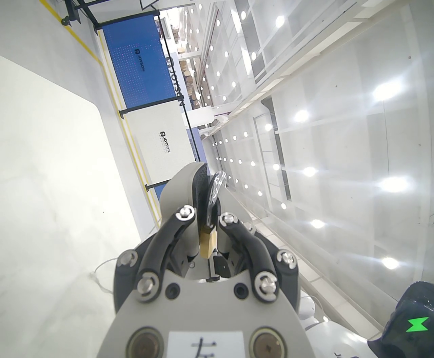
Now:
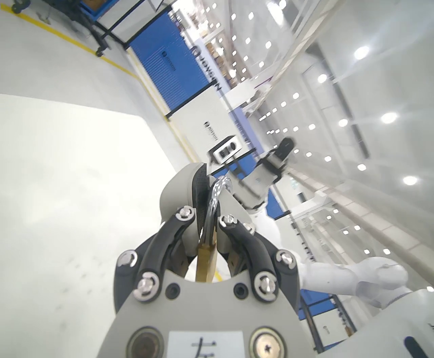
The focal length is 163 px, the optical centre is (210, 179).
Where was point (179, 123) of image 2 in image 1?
[133, 123]
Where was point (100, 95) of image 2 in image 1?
[48, 64]
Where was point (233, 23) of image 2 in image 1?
[209, 53]
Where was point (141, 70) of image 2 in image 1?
[106, 56]
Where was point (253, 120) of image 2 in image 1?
[207, 143]
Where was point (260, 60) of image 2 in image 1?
[224, 94]
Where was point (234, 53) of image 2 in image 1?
[203, 78]
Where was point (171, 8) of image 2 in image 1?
[158, 14]
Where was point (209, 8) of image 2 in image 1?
[192, 31]
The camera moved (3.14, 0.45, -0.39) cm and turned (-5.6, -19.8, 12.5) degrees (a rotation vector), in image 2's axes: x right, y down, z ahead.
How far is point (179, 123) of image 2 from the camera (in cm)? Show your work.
Match in image 1: (133, 123)
Lens distortion: small
With the camera's turn undone = (133, 123) rotated by (5.6, 19.8, -12.5) degrees = (182, 123)
Parallax in x = 182 - 179 = 3 px, too small to triangulate
Estimated depth ≈ 320.1 cm
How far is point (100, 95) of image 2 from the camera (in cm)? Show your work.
Match in image 1: (48, 64)
Lens distortion: too large to triangulate
Estimated depth ≈ 160.6 cm
